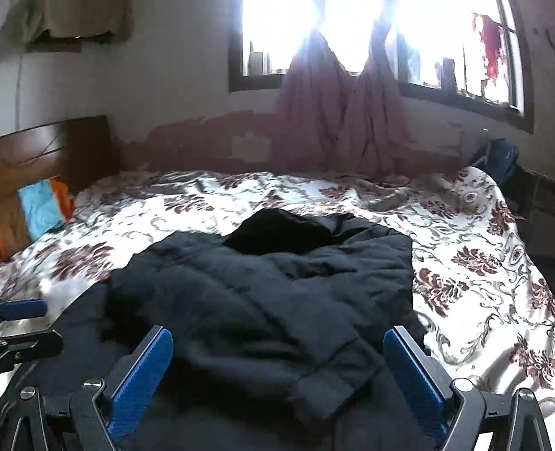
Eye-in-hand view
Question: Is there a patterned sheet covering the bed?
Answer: Yes, the bed has a white sheet with a dark reddish floral pattern.

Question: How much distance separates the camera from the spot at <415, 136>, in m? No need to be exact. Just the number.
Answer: 1.1

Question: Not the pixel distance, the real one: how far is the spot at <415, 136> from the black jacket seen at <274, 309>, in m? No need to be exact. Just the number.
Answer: 1.2

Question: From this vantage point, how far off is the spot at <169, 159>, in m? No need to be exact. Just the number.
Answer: 1.5

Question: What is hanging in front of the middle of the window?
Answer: A tied-up curtain

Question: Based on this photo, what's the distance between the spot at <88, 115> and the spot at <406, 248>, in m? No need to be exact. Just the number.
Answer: 1.8

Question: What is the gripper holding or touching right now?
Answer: The gripper doesn't appear to be holding anything; its jaws are open.

